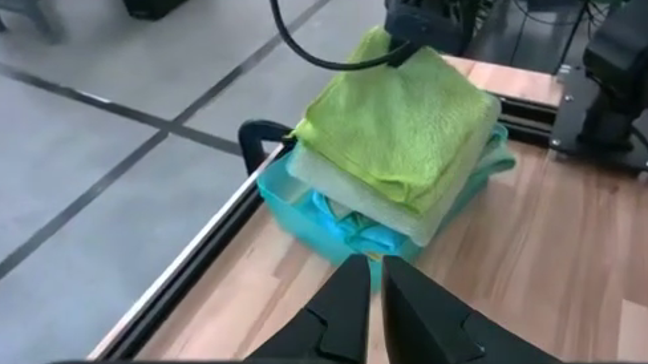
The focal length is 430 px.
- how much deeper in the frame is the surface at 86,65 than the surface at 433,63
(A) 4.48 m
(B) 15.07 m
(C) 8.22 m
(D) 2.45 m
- (D)
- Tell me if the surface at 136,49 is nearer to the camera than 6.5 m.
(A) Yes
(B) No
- (A)
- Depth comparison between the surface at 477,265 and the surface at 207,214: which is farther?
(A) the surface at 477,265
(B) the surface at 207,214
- (B)
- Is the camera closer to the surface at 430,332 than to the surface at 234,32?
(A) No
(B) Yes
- (B)
